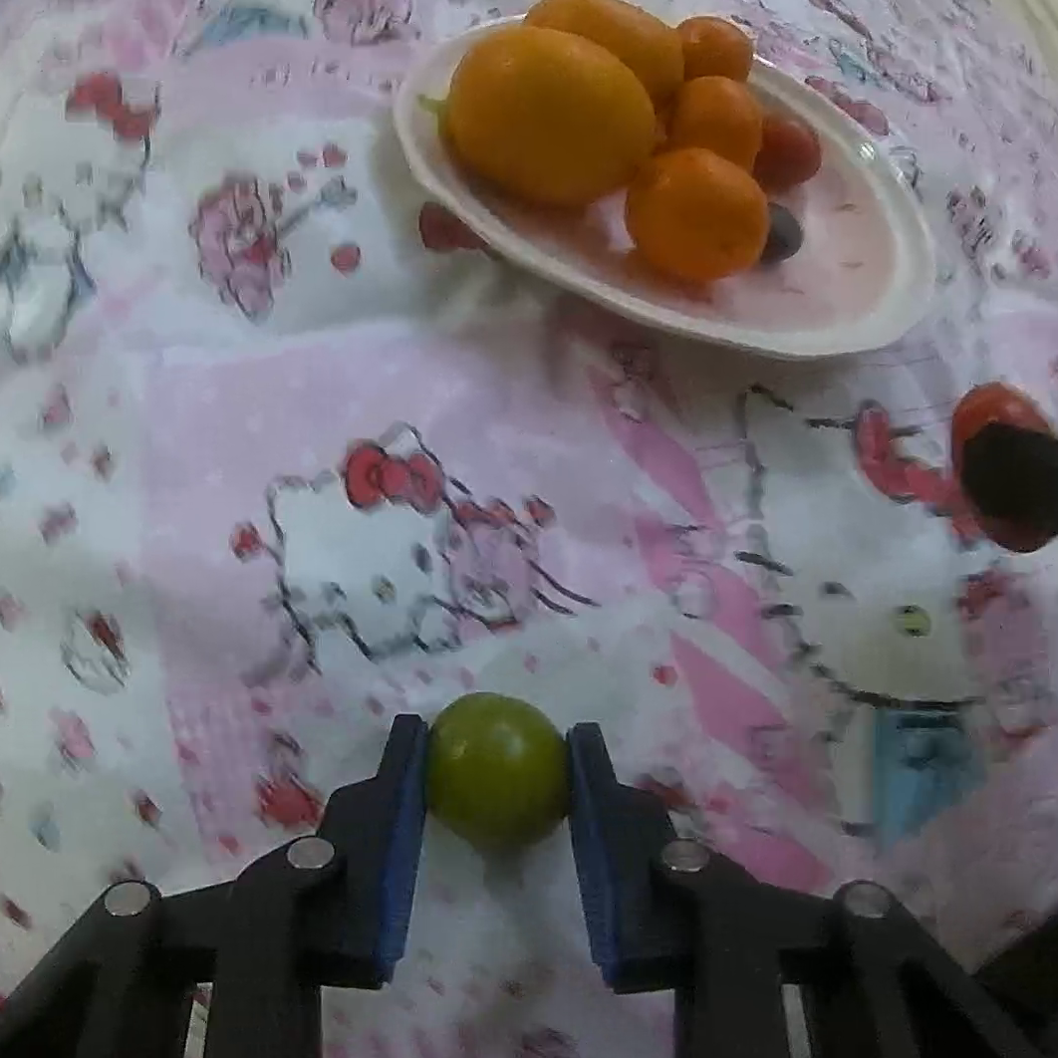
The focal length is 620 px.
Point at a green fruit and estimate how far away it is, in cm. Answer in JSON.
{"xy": [498, 760], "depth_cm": 10.8}
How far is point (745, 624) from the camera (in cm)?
15.0
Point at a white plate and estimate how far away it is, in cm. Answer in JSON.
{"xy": [858, 283], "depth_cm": 16.2}
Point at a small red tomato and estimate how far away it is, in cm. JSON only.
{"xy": [791, 152], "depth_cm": 17.1}
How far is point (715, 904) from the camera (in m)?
0.065
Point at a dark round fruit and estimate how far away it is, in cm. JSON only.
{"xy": [786, 234], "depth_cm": 16.3}
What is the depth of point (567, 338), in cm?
16.0
